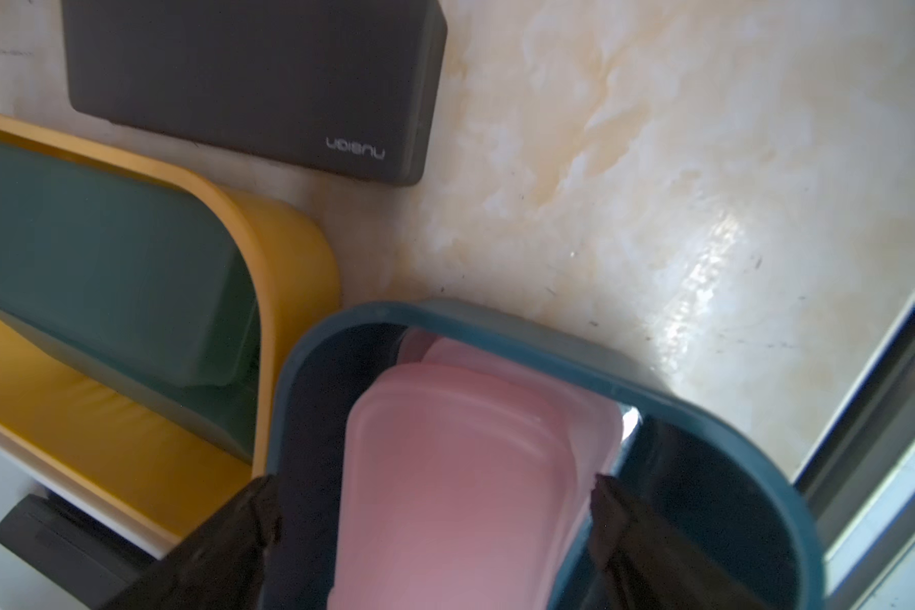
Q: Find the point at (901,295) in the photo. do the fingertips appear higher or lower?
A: lower
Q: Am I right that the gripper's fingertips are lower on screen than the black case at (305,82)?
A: yes
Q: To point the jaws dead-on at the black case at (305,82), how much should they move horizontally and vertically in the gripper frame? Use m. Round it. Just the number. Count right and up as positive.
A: [-0.05, 0.10]
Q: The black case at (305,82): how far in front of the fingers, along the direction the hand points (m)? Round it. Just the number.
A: 0.10
